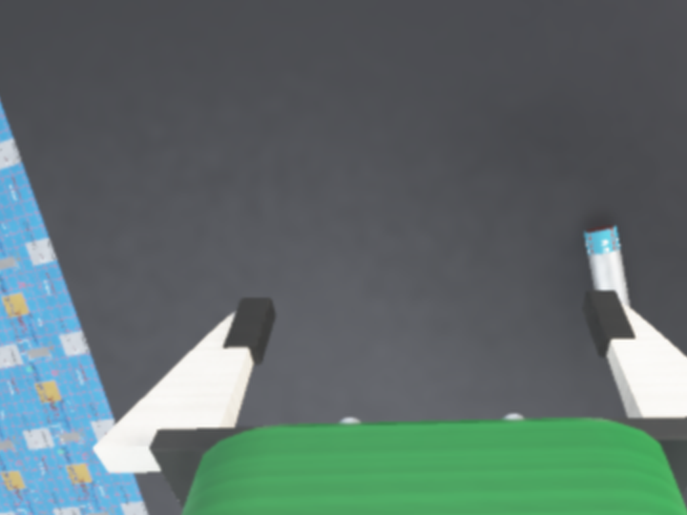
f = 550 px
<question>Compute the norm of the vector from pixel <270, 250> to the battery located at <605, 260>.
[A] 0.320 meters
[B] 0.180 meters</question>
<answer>B</answer>
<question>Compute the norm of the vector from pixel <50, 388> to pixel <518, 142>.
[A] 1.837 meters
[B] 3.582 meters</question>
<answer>A</answer>
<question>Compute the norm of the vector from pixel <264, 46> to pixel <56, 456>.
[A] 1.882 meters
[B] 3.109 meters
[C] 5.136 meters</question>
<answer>A</answer>
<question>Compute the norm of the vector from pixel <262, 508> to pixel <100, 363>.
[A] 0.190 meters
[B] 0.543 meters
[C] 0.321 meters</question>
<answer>C</answer>
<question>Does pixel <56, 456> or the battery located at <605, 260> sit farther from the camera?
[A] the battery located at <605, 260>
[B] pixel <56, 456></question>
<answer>B</answer>
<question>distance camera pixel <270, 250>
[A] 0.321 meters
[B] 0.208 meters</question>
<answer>A</answer>
